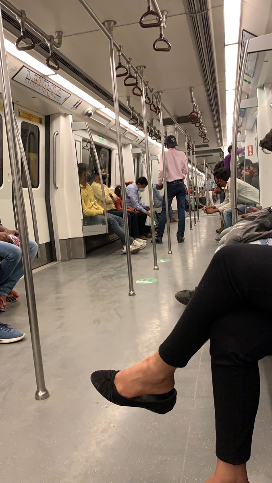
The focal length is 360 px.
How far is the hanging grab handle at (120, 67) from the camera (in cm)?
318.8
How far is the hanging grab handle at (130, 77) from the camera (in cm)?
338.7
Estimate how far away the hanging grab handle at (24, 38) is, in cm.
237.3
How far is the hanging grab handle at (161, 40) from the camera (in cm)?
278.3
